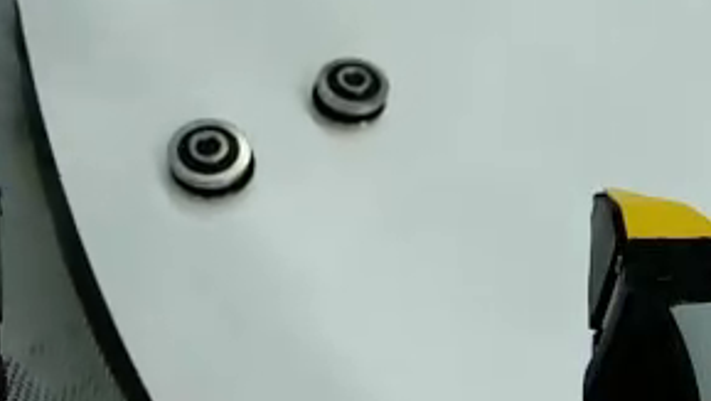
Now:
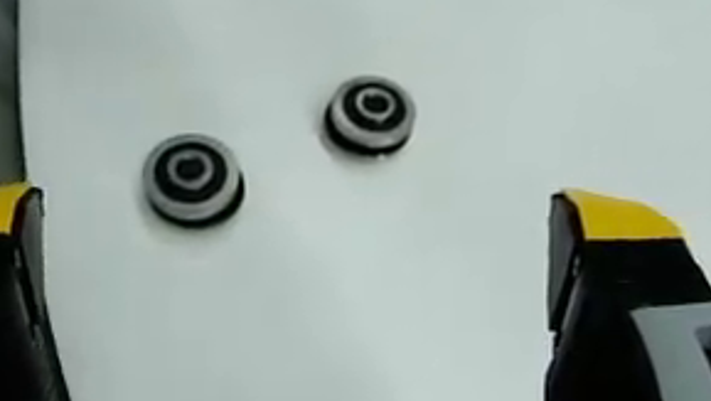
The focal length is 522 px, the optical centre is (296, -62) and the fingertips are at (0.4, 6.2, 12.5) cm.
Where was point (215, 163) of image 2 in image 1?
[229, 141]
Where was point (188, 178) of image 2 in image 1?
[207, 154]
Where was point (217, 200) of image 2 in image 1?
[233, 171]
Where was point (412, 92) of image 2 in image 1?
[384, 68]
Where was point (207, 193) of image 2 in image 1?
[224, 165]
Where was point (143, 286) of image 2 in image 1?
[177, 252]
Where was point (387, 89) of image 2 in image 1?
[363, 67]
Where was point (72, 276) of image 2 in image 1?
[113, 249]
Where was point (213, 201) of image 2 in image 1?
[229, 172]
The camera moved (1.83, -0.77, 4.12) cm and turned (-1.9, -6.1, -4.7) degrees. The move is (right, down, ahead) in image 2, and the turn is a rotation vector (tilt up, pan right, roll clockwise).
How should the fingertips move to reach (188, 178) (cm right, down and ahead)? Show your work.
Match in image 1: (207, 154)
Lens distortion: large, but it mostly cancels out here
Corrected for the turn = (207, 154) rotated by (1.9, 6.1, 4.7) degrees = (248, 126)
Shift in x = 248 - 188 = 60 px
Pixels from centre = 248 - 296 = -48 px
Depth = (focal length × move right - pixels from centre × move ahead) / shift = (522 × 1.83 - (-48) × 4.12) / 60 = (955.26 - (-197.76)) / 60 = 1153.02 / 60 = 19.2 cm
Right of the camera ≈ -4.4 cm
Down from the camera ≈ 9.7 cm
Offset = (right, down, depth) - fingertips = (-4.4, 9.7, 19.2) - (0.4, 6.2, 12.5) = (-4.8, 3.5, 6.7) cm
Between the fingers? no
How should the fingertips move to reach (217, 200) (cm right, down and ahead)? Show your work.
Match in image 1: (233, 171)
Lens distortion: too large to triangulate
Estimated depth ≈ 19.3 cm
Right of the camera ≈ -3.2 cm
Down from the camera ≈ 10.7 cm
Offset = (right, down, depth) - fingertips = (-3.2, 10.7, 19.3) - (0.4, 6.2, 12.5) = (-3.6, 4.5, 6.8) cm
Between the fingers? no
